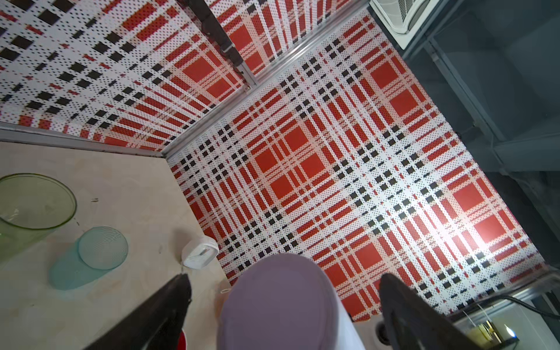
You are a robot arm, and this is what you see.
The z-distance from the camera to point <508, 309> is 23.9in.
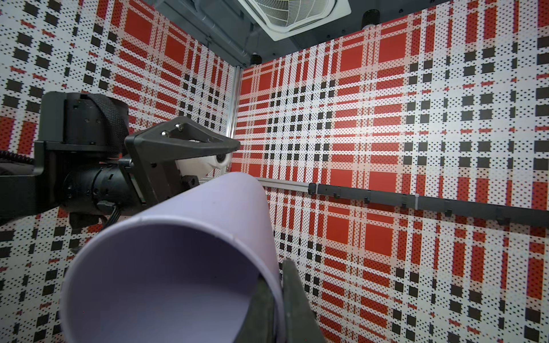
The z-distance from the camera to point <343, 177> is 23.8in.
